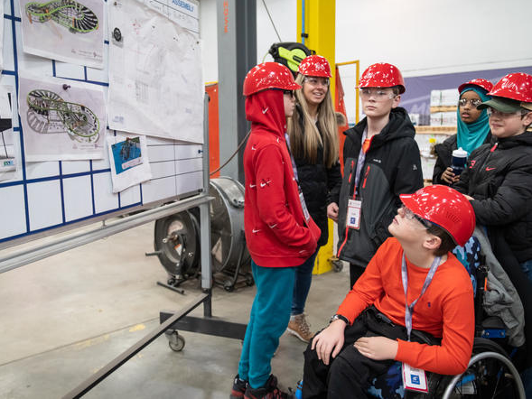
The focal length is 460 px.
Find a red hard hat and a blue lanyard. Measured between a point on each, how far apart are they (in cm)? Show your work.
Red hard hat: at (443, 210), depth ~ 151.9 cm
Blue lanyard: at (424, 289), depth ~ 157.1 cm
Gap across the image ~ 27.2 cm
Depth gap = 157.1 - 151.9 = 5.2 cm
Straight-line distance = sqrt(gap across the image**2 + depth gap**2) = sqrt(27.2**2 + 5.2**2) = 27.7 cm
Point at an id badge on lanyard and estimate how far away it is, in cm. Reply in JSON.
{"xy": [409, 371], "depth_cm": 148.5}
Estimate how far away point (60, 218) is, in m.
1.686
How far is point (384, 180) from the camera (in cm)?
197.2
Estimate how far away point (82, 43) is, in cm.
169.9
